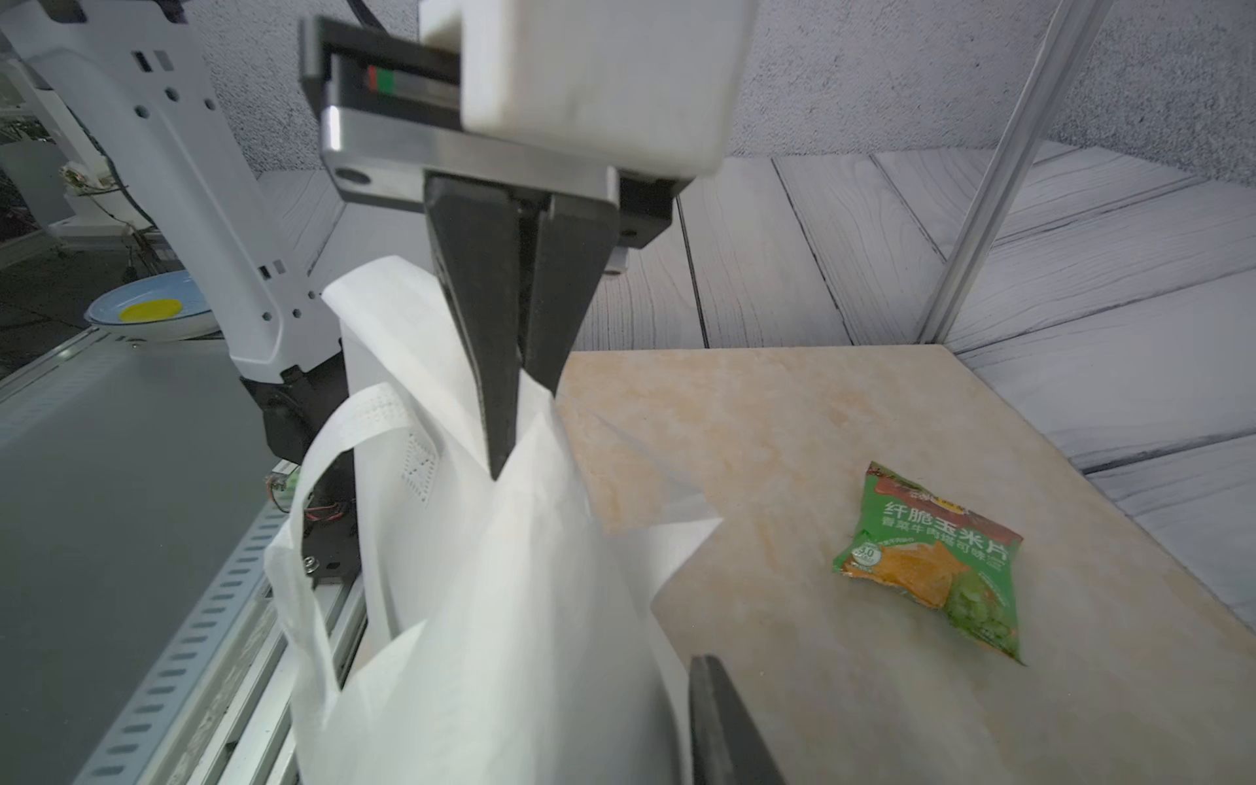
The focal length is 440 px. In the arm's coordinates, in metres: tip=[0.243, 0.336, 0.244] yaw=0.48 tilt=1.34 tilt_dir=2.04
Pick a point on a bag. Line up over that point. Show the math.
Bag: at (525, 680)
Going straight down, the gripper lands: below the picture
Gap right in the picture ≈ -0.019 m
Gap up in the picture ≈ -0.006 m (measured in the arm's xy plane; from this camera angle, the point appears above the landing spot)
Picture right, in the arm's axes = (cos(yaw), sin(yaw)) = (cos(0.48), sin(0.48)) = (0.887, 0.462)
Picture up, in the arm's axes = (-sin(yaw), cos(yaw)) = (-0.462, 0.887)
Move = gap right × picture right + gap up × picture up = -0.019 × (0.887, 0.462) + (-0.006) × (-0.462, 0.887) = (-0.014, -0.014) m
Target = tip + move = (0.243, 0.336) + (-0.014, -0.014) = (0.229, 0.322) m
Length of the move = √((-0.014)² + (-0.014)²) = 0.01980 m
Lined up before the move (within 0.02 m)? 0.01980 < 0.02, so yes
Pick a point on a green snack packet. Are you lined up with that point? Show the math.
Green snack packet: at (926, 546)
Going straight down, the gripper lands: below the picture
Gap right in the picture ≈ 0.241 m
Gap up in the picture ≈ 0.166 m
Picture right, in the arm's axes = (cos(yaw), sin(yaw)) = (cos(0.48), sin(0.48)) = (0.887, 0.462)
Picture up, in the arm's axes = (-sin(yaw), cos(yaw)) = (-0.462, 0.887)
Move = gap right × picture right + gap up × picture up = 0.241 × (0.887, 0.462) + 0.166 × (-0.462, 0.887) = (0.137, 0.259) m
Target = tip + move = (0.243, 0.336) + (0.137, 0.259) = (0.380, 0.595) m
Length of the move = √(0.137² + 0.259²) = 0.293 m
Lined up (within 0.02 m)? 0.293 ≥ 0.02, so no
